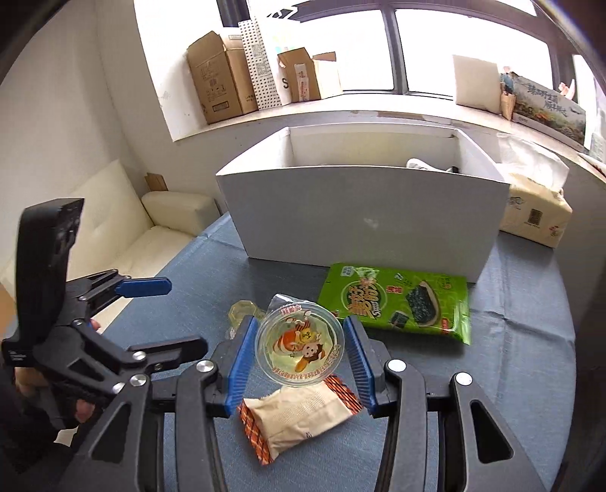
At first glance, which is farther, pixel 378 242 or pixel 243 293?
pixel 243 293

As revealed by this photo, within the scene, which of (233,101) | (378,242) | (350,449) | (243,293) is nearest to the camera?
(350,449)

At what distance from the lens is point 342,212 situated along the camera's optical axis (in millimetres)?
206

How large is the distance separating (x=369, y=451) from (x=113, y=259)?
131.9 cm

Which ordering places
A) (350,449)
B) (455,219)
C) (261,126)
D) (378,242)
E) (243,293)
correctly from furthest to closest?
(261,126), (243,293), (378,242), (455,219), (350,449)

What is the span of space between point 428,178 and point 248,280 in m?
0.220

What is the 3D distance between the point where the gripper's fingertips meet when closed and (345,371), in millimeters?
79

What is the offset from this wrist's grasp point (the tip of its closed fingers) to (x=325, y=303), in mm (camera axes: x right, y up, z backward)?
(24, -2, -85)

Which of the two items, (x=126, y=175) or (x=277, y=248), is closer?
(x=277, y=248)

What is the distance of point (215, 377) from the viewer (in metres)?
0.070

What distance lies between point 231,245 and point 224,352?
26.4cm

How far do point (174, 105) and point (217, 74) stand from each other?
21.0cm

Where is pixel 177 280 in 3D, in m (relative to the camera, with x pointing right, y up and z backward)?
(-0.175, -0.026, -0.302)

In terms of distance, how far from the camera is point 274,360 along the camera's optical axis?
0.110m

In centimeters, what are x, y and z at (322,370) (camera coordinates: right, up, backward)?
(1.2, -5.5, -10.9)

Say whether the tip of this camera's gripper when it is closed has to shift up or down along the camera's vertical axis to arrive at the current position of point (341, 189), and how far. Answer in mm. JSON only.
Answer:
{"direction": "up", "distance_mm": 98}

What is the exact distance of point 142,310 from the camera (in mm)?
270

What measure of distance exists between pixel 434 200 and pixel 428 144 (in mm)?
200

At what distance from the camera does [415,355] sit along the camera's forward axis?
16.8 centimetres

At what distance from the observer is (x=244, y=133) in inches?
21.70

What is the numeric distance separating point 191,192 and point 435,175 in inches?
38.17

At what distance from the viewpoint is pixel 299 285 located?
252 millimetres

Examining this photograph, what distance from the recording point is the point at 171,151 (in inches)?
30.72

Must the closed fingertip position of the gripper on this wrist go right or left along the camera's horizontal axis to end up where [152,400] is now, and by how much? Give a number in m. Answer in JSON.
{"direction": "left", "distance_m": 0.051}

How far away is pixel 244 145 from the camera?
0.582 m

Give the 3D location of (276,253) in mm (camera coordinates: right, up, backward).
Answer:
(-26, 11, -277)

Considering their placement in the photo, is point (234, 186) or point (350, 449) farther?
point (234, 186)
